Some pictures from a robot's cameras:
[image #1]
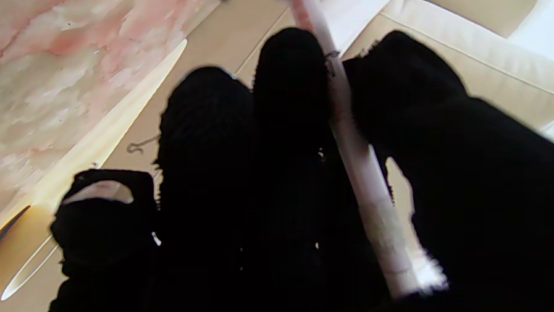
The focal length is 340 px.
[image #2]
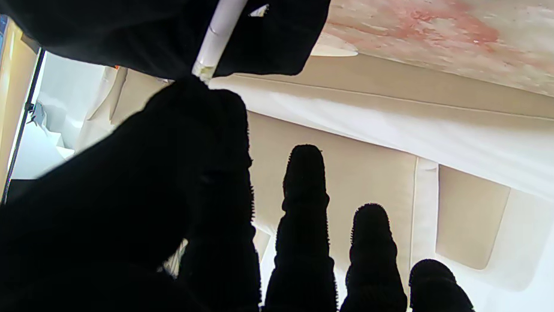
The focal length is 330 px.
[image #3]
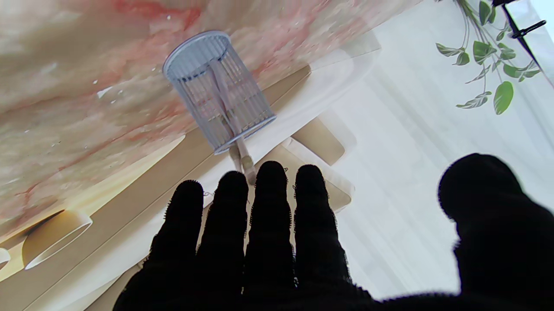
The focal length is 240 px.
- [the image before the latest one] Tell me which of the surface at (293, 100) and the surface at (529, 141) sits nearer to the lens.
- The surface at (529, 141).
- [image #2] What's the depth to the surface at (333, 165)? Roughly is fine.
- About 581 mm.
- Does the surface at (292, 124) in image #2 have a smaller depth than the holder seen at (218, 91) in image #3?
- No.
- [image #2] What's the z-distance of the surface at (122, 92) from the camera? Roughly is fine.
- About 958 mm.
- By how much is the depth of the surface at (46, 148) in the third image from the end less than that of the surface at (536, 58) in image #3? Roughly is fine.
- 533 mm.
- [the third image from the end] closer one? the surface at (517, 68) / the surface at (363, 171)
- The surface at (363, 171).
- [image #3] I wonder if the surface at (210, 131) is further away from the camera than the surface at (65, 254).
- No.
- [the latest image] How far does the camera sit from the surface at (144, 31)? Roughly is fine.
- About 176 mm.
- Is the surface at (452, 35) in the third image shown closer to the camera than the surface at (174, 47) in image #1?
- No.
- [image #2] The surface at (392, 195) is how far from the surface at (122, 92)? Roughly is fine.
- About 810 mm.
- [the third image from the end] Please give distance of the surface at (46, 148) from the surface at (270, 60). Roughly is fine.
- About 361 mm.
